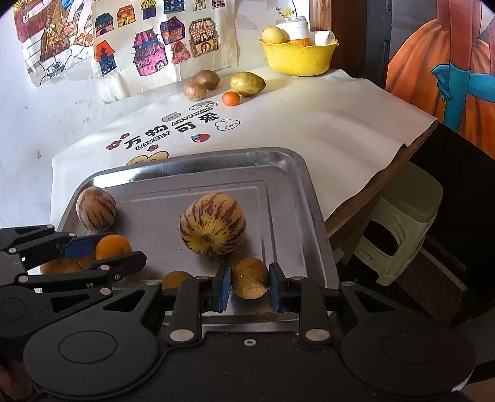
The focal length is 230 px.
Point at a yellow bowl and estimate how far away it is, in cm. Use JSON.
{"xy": [293, 59], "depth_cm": 45.8}
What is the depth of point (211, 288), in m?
0.10
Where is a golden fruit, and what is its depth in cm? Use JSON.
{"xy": [250, 272], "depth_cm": 13.3}
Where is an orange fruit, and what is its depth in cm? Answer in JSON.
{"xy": [112, 245], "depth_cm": 16.8}
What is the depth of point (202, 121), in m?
0.38
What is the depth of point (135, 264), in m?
0.17
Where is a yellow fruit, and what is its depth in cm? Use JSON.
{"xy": [213, 222], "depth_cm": 16.7}
